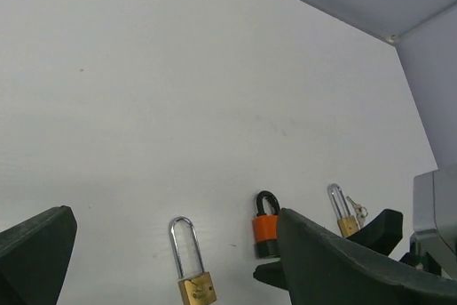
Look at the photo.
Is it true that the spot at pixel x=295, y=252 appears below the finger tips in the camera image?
yes

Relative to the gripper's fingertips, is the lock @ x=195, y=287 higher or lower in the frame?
lower

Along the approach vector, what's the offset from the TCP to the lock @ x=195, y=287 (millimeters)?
31

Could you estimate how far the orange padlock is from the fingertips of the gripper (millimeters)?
231

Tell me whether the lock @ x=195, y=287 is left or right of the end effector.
right

